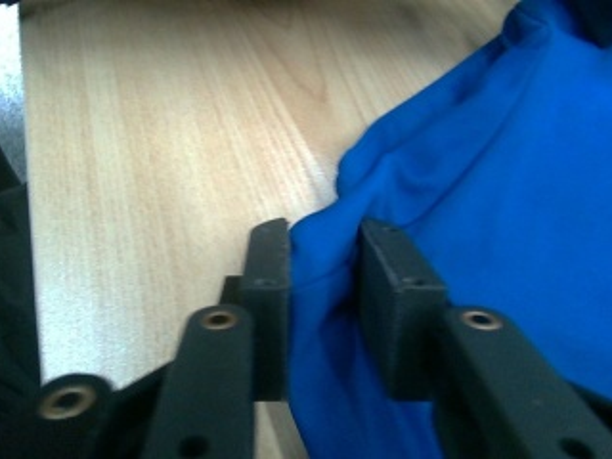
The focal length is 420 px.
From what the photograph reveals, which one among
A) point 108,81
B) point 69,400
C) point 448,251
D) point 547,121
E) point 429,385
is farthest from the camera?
point 108,81

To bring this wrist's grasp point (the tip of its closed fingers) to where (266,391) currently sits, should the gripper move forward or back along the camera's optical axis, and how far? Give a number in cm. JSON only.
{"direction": "back", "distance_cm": 3.9}

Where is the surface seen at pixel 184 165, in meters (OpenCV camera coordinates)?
(-0.039, -0.020, 0.131)

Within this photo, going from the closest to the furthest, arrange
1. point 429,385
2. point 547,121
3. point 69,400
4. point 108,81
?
point 69,400
point 429,385
point 547,121
point 108,81

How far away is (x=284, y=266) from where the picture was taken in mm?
79

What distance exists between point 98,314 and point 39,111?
7.9 centimetres

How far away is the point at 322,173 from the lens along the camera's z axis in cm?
13.2

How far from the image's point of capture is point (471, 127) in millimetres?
116

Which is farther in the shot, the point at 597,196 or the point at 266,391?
the point at 597,196

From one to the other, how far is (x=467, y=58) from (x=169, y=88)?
10.9 cm

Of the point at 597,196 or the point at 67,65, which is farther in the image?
the point at 67,65

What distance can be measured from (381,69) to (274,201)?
68mm

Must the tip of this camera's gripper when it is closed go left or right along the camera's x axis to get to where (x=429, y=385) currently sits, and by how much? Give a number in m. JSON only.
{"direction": "right", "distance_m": 0.018}

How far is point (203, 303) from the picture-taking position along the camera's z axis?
11.1cm

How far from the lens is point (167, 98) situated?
14.3 cm

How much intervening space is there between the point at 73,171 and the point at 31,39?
0.07 m

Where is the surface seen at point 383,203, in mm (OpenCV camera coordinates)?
(19, -6, 103)

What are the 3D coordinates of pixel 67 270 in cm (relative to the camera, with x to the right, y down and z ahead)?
(-6.7, 1.2, 11.3)

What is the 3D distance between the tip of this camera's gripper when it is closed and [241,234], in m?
0.02

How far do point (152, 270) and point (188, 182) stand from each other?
0.099ft

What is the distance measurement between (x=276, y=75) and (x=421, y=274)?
0.344 feet

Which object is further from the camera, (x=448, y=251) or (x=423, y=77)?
(x=423, y=77)

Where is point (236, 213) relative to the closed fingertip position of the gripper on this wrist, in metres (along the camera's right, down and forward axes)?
(-0.024, -0.011, 0.011)

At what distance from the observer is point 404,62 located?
0.16m

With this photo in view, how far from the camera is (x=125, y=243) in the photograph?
0.12 meters

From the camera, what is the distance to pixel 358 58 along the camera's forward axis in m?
0.16

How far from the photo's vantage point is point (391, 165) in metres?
0.11
